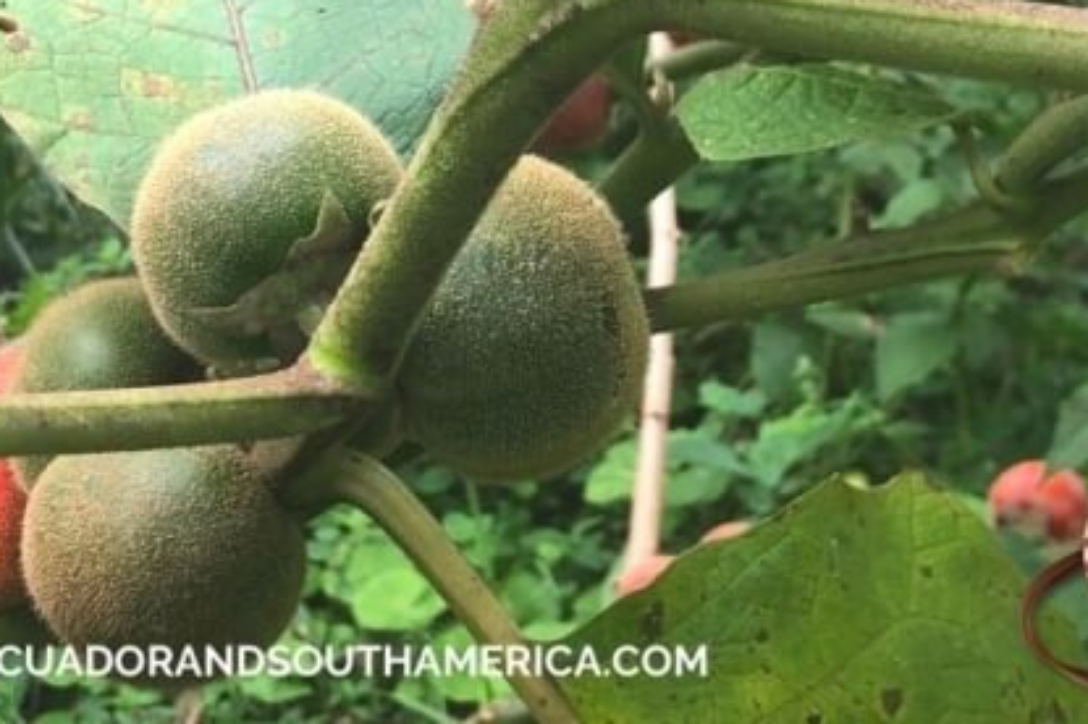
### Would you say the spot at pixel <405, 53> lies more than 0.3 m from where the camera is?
Yes

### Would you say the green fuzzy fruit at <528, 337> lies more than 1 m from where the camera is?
No

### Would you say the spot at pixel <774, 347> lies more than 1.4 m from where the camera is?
No

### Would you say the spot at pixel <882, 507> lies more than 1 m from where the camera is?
No

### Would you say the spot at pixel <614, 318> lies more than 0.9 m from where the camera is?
No

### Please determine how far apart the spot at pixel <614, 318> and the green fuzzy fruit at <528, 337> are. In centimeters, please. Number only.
1.9

